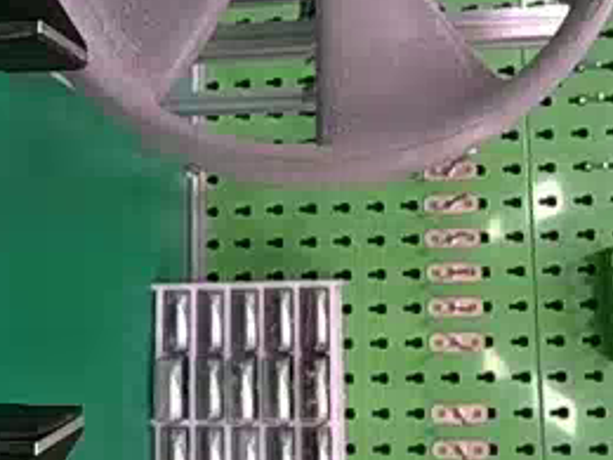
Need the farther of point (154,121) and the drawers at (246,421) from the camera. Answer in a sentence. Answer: Of point (154,121) and the drawers at (246,421), the one with the larger depth is the drawers at (246,421).
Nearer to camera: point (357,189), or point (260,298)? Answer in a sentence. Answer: Checking point (357,189) against point (260,298), the one with less depth is point (260,298).
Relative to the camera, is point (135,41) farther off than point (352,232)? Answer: no
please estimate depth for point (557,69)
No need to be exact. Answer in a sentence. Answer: The camera's distance to point (557,69) comes out to 8 inches.
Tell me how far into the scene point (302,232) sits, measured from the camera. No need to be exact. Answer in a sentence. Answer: The scene depth at point (302,232) is 30 inches.
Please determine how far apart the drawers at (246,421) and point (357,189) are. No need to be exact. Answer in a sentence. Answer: The direct distance between the drawers at (246,421) and point (357,189) works out to 14 inches.
